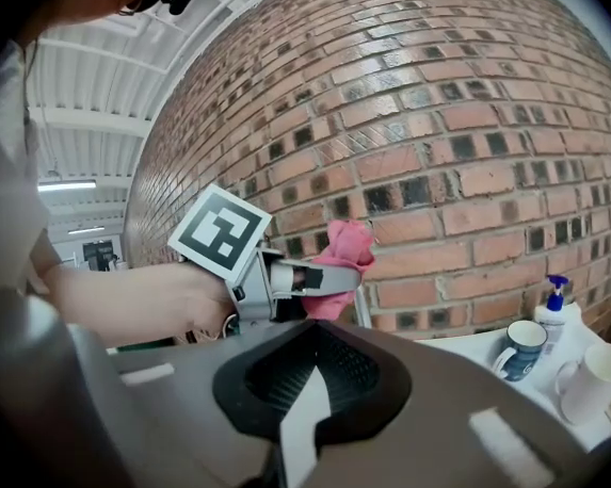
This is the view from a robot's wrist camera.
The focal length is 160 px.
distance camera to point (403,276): 0.264 m.
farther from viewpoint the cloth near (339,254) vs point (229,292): The cloth near (339,254).
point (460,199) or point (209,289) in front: Point (209,289).
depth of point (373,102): 0.239 m.
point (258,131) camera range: 0.382 m.
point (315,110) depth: 0.299 m.
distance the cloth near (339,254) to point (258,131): 0.412 m.
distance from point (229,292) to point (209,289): 0.023 m.
